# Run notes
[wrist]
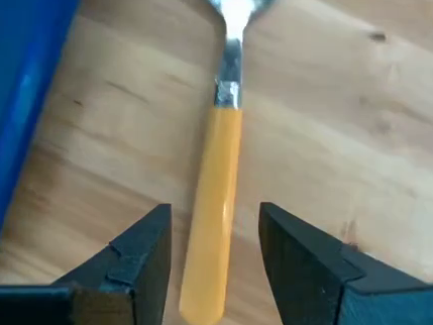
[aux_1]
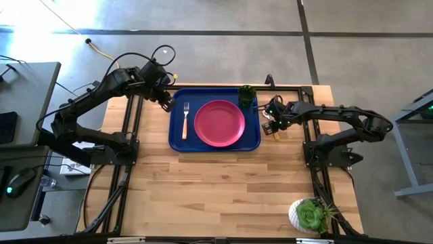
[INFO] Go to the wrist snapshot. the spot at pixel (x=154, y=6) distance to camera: 0.131 meters
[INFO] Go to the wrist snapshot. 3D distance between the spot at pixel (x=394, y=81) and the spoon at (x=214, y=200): 0.089 meters
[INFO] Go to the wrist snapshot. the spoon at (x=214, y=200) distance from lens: 0.137 meters
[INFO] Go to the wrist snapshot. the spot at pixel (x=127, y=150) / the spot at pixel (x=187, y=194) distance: 0.032 meters
